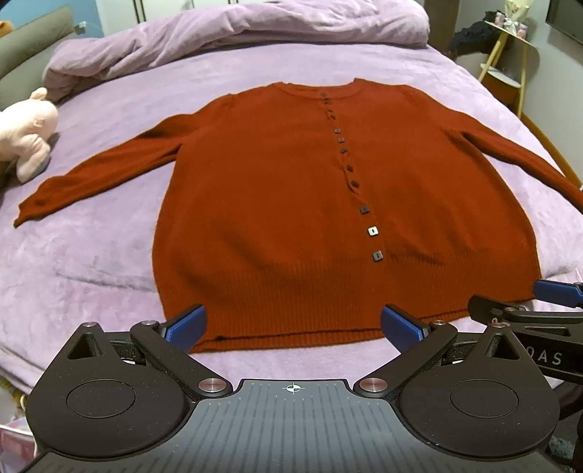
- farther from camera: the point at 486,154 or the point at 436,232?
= point at 486,154
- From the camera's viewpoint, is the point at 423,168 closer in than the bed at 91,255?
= no
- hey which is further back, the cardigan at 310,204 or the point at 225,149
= point at 225,149
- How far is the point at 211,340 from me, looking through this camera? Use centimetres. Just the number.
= 23
